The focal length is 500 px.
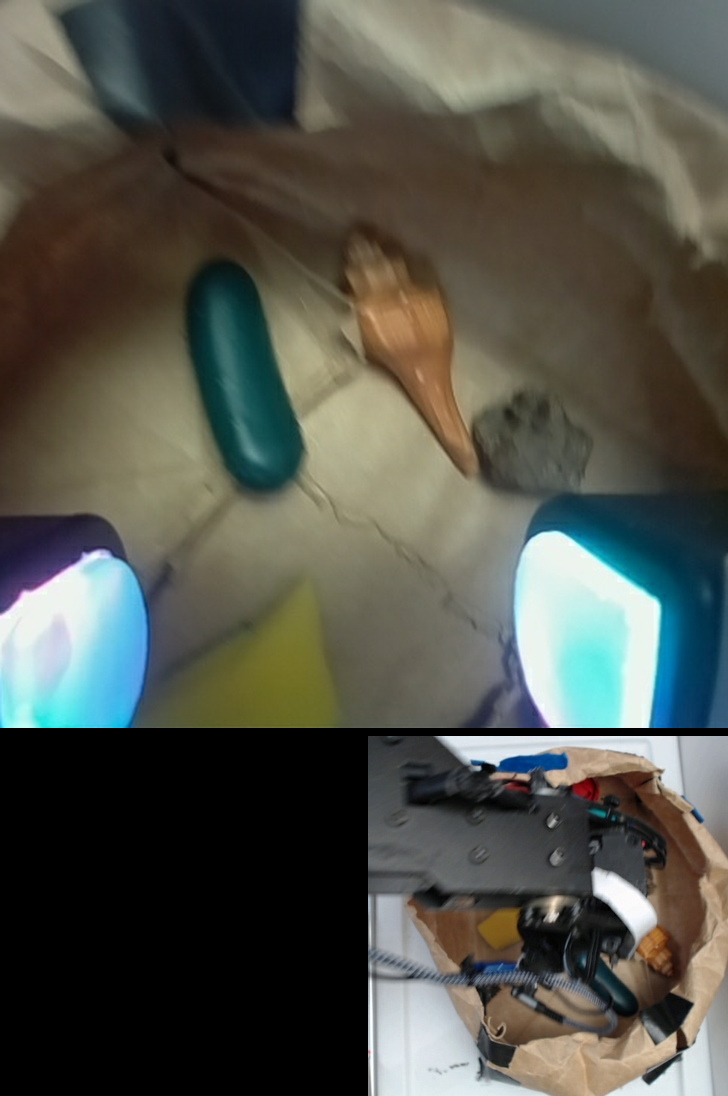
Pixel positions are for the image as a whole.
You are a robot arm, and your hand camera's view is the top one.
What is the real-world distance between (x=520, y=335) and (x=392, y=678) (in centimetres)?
11.9

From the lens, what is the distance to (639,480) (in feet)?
0.595

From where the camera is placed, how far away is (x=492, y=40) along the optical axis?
0.091 m

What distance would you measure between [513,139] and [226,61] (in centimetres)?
5.6

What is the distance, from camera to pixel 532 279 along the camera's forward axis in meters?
0.161

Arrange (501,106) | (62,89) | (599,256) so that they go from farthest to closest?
(599,256) → (501,106) → (62,89)

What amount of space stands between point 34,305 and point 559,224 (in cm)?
16.2

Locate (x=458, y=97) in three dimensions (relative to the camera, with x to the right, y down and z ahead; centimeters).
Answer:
(1.7, -4.7, 8.9)

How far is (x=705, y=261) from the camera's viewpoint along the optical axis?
116mm

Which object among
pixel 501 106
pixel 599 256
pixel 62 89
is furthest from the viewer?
pixel 599 256

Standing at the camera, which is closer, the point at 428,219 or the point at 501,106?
the point at 501,106

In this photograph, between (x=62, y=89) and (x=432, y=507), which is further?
(x=432, y=507)

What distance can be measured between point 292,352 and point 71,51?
0.111 m

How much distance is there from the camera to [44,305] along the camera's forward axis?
154 mm

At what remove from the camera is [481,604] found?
16.4 cm

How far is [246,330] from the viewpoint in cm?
14.8

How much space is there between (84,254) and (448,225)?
12.1 centimetres

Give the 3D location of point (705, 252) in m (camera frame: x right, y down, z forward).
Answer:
(0.075, -0.024, 0.113)

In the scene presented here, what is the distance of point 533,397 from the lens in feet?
0.533

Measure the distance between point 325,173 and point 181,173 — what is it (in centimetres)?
5.4

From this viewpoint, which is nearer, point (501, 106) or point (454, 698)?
point (501, 106)

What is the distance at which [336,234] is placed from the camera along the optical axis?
6.78 inches

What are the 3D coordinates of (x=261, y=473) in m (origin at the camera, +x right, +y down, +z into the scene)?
(-0.028, 0.030, 0.134)
